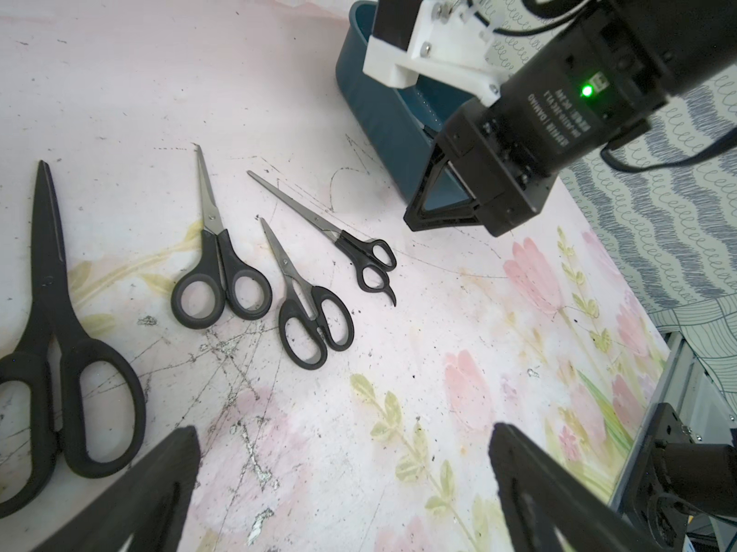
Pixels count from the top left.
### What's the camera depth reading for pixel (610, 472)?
0.359 m

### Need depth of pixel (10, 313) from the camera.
0.147 m

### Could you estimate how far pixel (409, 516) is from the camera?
0.224 m

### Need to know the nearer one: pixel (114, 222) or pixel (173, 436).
pixel (173, 436)

